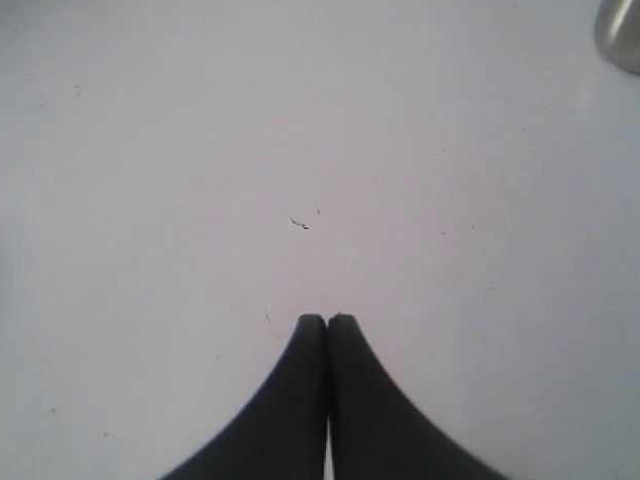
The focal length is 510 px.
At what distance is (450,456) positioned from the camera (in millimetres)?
67

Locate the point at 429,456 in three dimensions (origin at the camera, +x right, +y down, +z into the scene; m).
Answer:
(0.014, 0.027, 0.066)

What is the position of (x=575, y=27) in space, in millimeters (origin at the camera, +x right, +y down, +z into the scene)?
(220, -183, 434)

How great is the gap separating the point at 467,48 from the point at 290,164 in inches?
7.56

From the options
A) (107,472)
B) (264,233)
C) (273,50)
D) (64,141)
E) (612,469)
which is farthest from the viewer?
(273,50)

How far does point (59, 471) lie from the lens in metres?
0.279

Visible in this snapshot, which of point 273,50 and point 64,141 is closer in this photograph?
point 64,141

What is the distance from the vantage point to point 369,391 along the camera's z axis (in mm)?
84

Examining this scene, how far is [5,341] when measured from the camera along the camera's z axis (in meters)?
0.324

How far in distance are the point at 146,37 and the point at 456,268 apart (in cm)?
38.1

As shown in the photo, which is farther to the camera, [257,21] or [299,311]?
[257,21]

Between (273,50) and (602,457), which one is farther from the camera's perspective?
(273,50)

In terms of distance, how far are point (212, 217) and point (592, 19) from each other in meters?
0.366

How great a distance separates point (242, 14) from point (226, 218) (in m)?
0.252

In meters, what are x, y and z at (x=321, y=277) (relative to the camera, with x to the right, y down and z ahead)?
(0.001, 0.024, 0.326)

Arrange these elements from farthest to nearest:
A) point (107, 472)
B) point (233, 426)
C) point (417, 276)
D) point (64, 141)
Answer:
point (64, 141) → point (417, 276) → point (107, 472) → point (233, 426)

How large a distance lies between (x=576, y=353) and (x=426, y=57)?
27.1 centimetres

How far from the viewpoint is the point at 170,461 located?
277 mm

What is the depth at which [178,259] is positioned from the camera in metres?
0.345

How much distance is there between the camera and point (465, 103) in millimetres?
399

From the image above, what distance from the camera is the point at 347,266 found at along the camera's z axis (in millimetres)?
328

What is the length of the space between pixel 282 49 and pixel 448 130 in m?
0.179

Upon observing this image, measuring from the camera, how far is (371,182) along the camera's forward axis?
1.198ft
